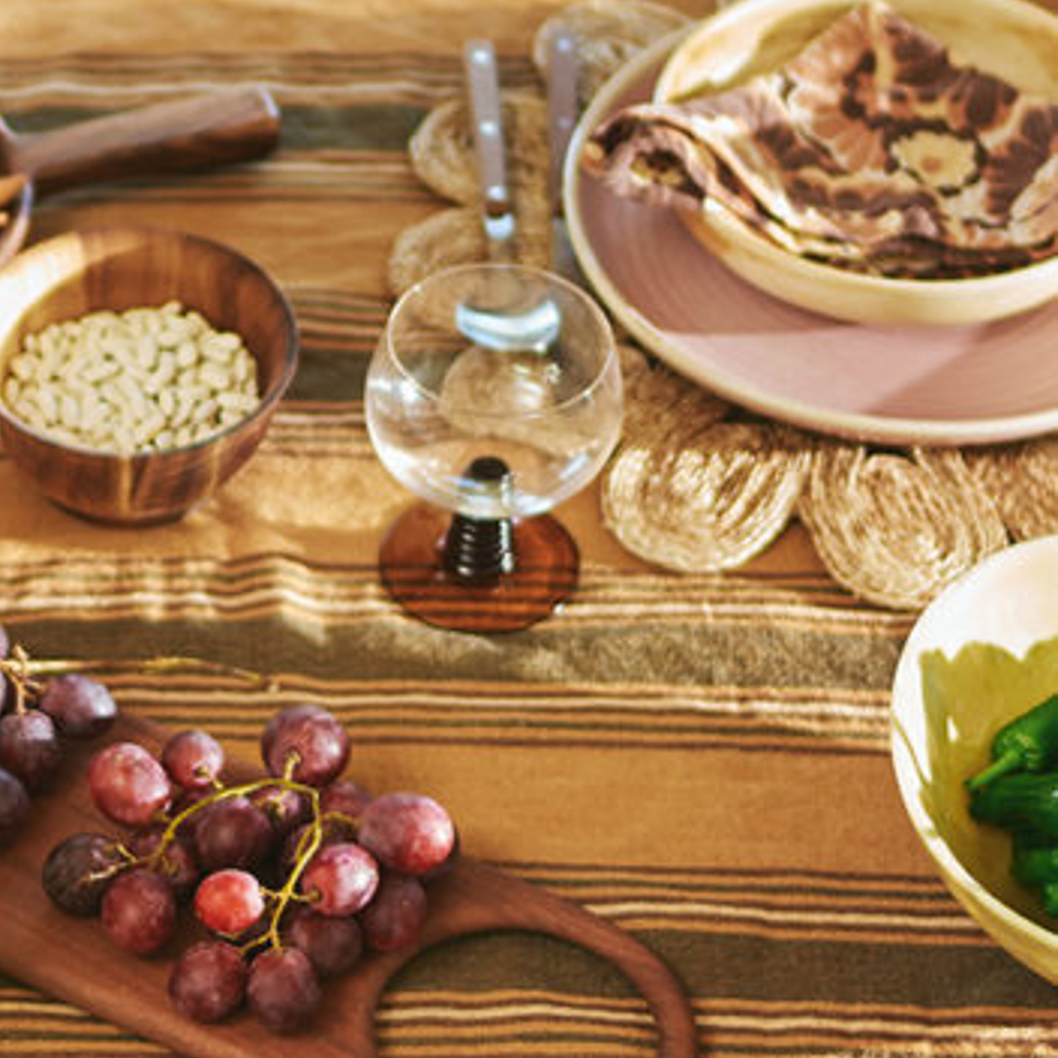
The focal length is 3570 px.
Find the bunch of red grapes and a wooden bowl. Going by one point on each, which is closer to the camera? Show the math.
Bunch of red grapes: pixel (250, 867), depth: about 129.8 cm
Wooden bowl: pixel (10, 157), depth: about 157.5 cm
Comparison: 129.8 < 157.5
Answer: bunch of red grapes
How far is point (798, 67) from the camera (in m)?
1.547
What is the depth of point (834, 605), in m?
1.441
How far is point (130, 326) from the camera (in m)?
1.482
